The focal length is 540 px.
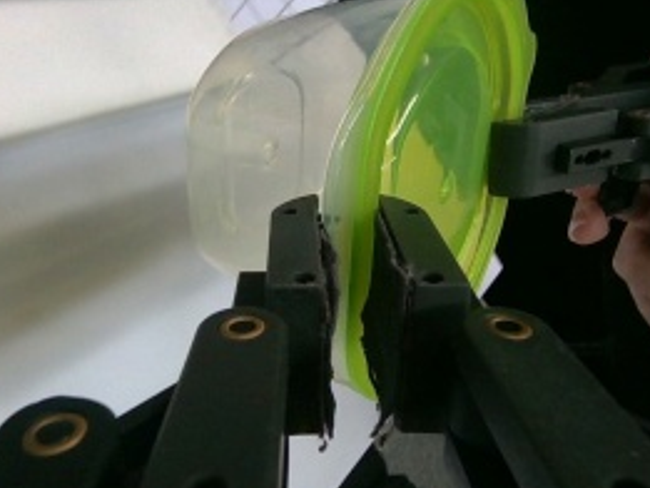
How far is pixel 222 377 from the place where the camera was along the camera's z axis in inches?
2.41

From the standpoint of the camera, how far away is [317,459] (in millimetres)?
315

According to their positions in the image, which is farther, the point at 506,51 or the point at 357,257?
the point at 506,51

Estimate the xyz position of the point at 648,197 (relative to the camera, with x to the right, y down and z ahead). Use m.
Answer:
(0.127, -0.018, 0.219)

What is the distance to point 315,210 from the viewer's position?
0.104m

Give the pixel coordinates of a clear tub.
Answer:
(265, 163)

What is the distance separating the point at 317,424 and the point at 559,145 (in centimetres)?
12.3

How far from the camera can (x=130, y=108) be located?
11.96 inches

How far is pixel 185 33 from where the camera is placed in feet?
1.160

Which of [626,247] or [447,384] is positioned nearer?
[447,384]

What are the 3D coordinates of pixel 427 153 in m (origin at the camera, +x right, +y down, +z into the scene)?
(0.030, -0.027, 0.163)

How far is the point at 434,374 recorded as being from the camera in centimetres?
8.1

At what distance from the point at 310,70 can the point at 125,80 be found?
8.20 inches

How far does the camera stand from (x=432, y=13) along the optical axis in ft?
0.367

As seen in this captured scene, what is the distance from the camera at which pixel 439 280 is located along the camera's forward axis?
0.261 ft

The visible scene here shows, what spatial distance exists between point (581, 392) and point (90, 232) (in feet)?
0.851

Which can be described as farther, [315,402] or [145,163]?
[145,163]

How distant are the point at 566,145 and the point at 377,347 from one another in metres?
0.106
